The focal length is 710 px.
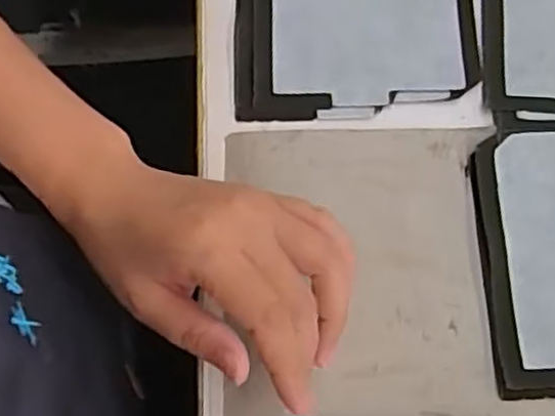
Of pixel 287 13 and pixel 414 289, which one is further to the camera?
pixel 287 13

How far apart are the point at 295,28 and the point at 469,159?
0.13 meters

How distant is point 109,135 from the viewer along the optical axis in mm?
351

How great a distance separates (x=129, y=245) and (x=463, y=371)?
0.17 m

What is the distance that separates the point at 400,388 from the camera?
0.34m

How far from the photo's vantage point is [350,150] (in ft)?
1.27

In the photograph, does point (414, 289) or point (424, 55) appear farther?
point (424, 55)

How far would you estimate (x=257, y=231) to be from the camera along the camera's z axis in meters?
0.30

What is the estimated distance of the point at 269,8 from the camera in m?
0.42

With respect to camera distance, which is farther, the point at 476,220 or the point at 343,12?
the point at 343,12

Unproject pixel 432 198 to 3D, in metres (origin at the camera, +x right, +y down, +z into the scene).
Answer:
(0.083, -0.005, 0.376)

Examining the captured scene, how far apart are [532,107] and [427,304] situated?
0.13 m

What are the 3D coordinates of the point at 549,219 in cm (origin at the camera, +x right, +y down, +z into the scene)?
(14.2, 0.6, 36.3)

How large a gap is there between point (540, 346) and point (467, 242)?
0.07 m

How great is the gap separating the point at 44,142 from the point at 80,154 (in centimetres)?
1.8

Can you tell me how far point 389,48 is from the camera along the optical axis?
0.41 m

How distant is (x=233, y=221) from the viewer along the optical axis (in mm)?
298

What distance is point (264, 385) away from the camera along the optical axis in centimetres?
34.5

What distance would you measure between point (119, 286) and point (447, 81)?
21.2 centimetres

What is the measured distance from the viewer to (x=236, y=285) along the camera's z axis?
0.29m

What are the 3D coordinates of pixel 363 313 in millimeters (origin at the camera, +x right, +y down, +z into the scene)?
(43, 53, 353)
